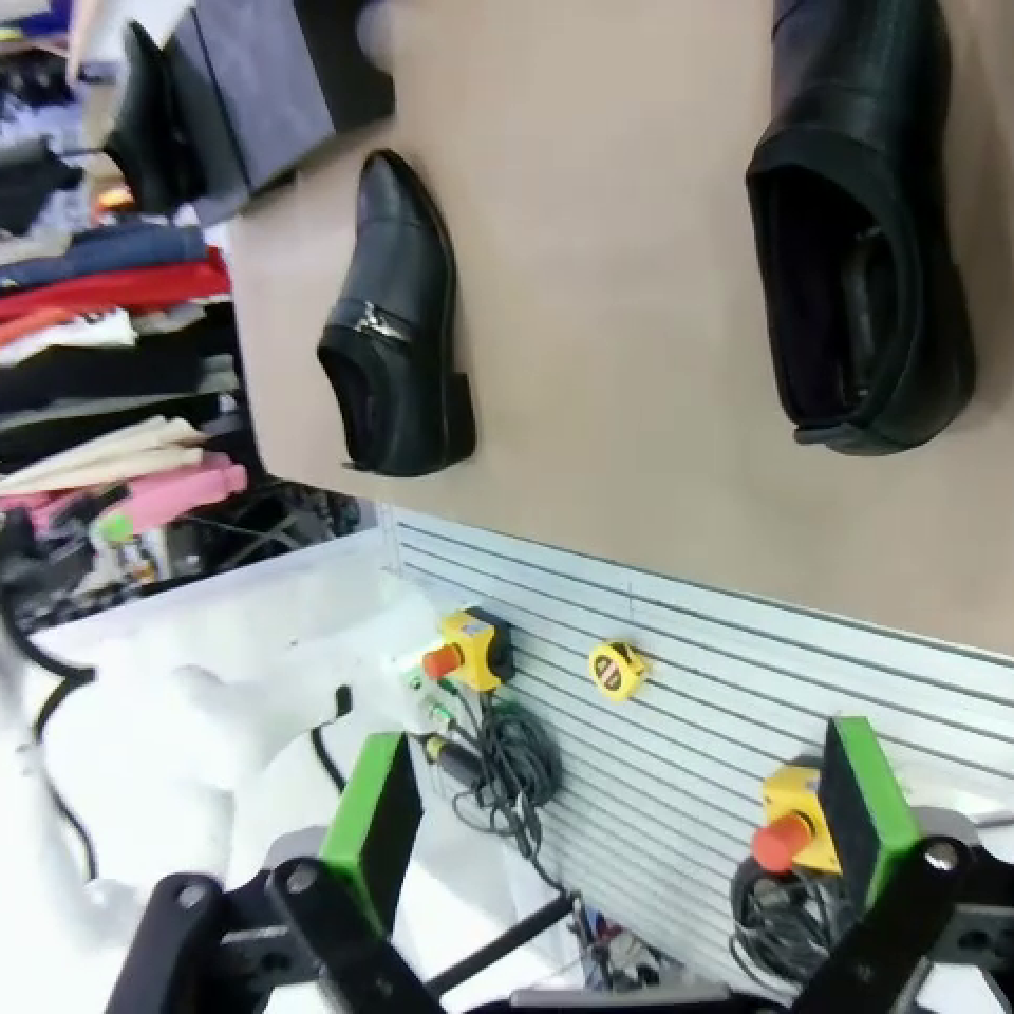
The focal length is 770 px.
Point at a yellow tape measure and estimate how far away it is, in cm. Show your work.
Position in the image: (617, 666)
Edge pixels: (595, 648), (637, 690)
Span in the image = √((637 − 595)² + (690 − 648)²) = 59 px
True span ≈ 6.2 cm
Depth = focal length × true span ÷ span in the image = 770 × 6.2 ÷ 59 = 80.9 cm
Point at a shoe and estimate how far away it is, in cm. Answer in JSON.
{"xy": [383, 349], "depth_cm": 55.3}
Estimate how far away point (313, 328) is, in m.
0.799
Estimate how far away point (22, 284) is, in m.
1.344
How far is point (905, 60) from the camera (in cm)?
24.7
